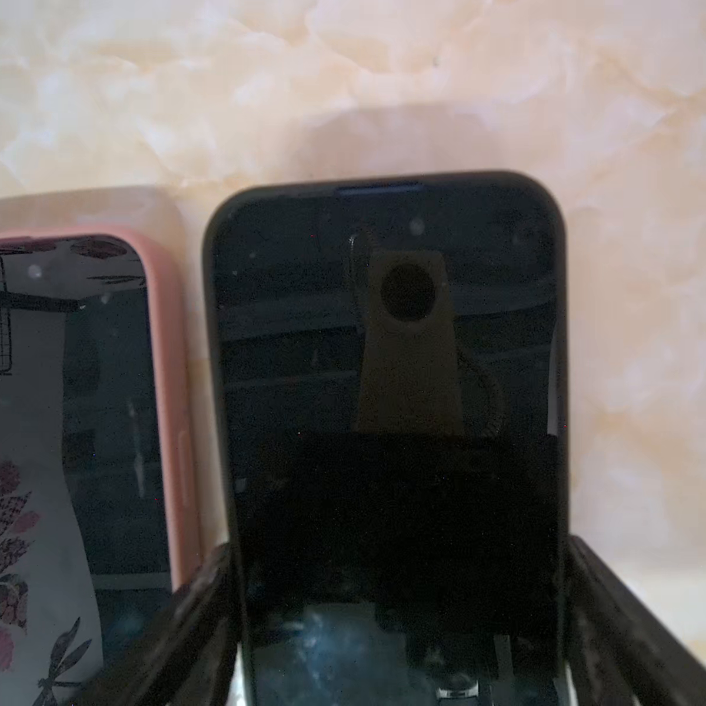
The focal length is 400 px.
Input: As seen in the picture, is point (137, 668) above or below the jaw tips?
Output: Below.
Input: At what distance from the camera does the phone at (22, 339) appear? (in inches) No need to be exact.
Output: 4 inches.
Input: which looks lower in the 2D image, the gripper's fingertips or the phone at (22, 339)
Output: The gripper's fingertips.
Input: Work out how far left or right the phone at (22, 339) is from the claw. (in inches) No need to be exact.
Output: Left by 3 inches.
